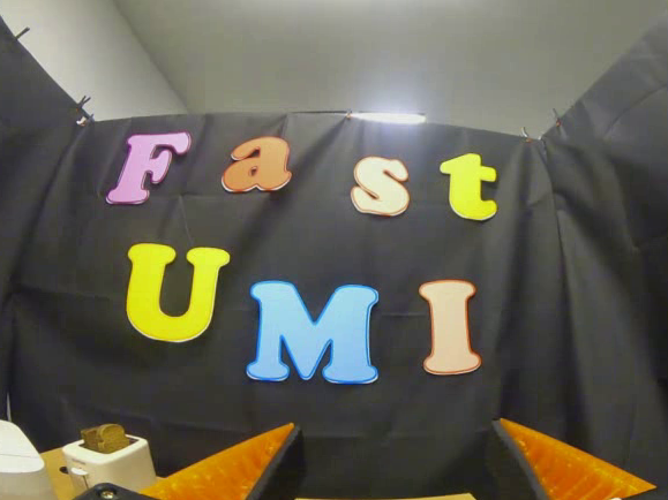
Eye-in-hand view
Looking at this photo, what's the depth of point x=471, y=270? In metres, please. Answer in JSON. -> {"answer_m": 1.085}
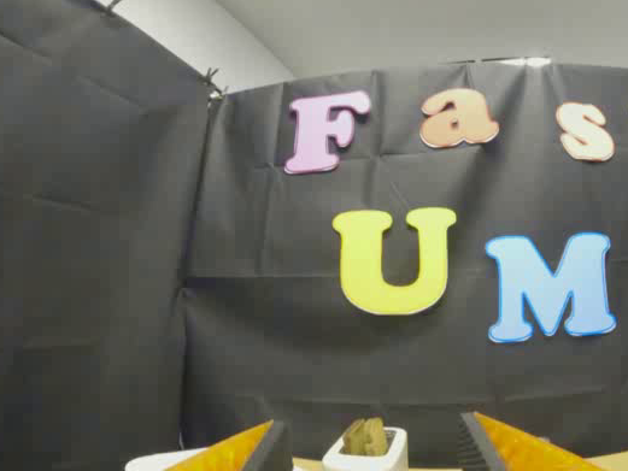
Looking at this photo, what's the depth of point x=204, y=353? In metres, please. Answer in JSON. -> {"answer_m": 1.128}
